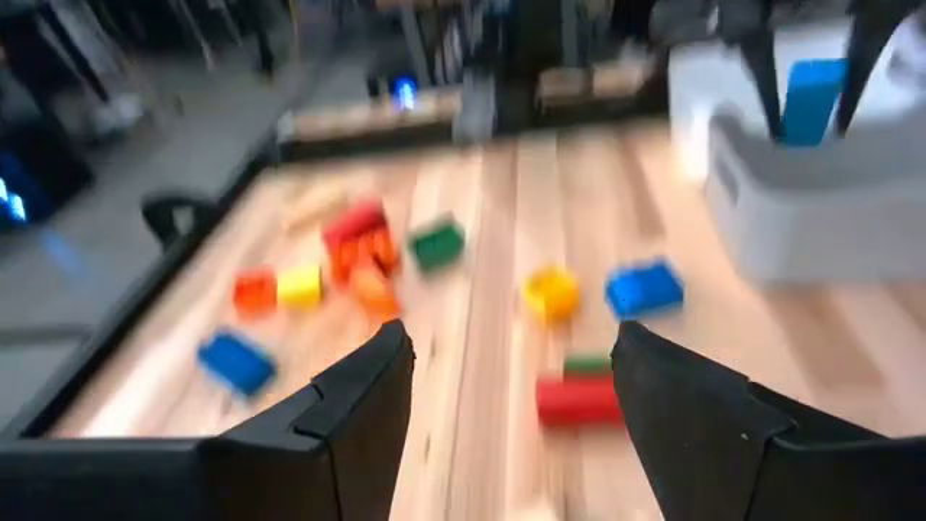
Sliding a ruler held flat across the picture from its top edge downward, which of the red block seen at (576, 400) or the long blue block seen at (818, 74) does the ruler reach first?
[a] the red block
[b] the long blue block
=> [b]
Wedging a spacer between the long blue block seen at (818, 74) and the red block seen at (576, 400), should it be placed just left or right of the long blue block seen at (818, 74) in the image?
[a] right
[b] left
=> [b]
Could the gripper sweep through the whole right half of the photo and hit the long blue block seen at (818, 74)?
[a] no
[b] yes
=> [b]
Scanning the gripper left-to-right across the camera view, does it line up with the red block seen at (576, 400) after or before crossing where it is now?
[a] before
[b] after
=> [b]
